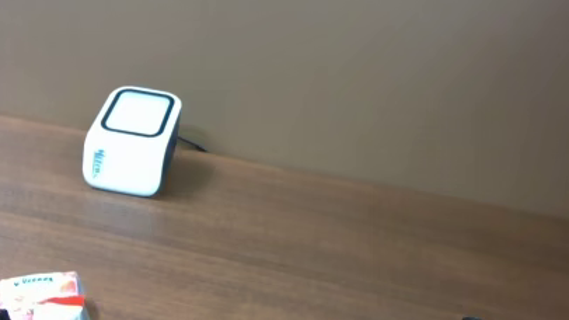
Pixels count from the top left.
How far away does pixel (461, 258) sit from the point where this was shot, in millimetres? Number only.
506
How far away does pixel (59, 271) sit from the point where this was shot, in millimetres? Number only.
360
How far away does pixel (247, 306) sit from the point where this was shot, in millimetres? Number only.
370
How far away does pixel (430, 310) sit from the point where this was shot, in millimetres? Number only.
414
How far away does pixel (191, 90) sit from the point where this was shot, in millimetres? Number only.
603
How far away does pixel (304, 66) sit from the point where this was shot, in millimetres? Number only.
585
